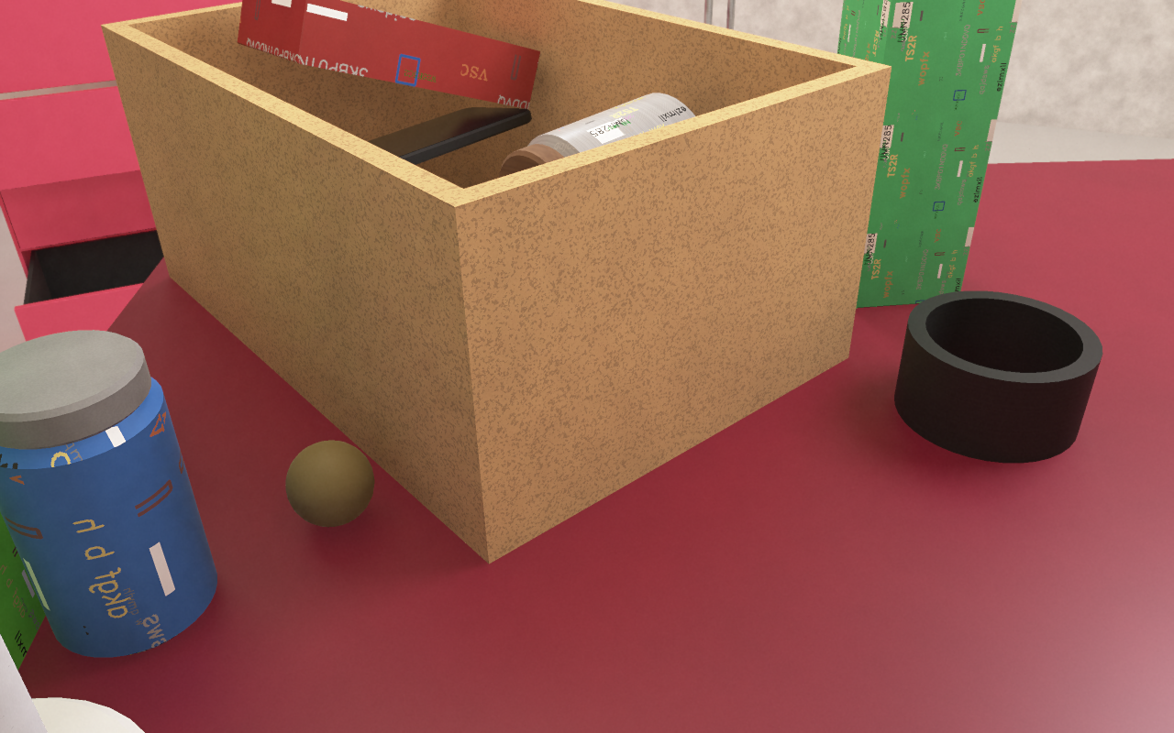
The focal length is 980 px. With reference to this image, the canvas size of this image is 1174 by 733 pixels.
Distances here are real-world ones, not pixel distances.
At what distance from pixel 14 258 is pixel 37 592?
2.578 meters

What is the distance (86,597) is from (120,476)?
5.5cm

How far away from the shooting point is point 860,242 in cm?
53.2

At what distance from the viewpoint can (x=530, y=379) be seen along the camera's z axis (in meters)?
0.403

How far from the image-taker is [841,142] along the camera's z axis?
0.482 m

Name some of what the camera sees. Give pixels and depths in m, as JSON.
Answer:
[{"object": "jar", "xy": [99, 494], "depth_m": 0.347}]

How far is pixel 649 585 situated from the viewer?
0.420 m

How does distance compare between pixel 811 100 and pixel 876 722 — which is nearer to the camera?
pixel 876 722

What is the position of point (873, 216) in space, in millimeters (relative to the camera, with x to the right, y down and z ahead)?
(174, -91, 591)

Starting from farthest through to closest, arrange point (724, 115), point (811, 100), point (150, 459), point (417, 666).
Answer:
point (811, 100) → point (724, 115) → point (417, 666) → point (150, 459)

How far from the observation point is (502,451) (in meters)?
0.409

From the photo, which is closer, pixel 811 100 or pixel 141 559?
pixel 141 559

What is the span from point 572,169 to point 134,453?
0.627 feet

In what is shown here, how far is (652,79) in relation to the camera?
59.9 cm

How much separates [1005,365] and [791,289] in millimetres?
143

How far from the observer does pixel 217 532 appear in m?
0.454

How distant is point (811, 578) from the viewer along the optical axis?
16.63 inches

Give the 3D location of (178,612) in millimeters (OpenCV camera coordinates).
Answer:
(-163, 98, 390)
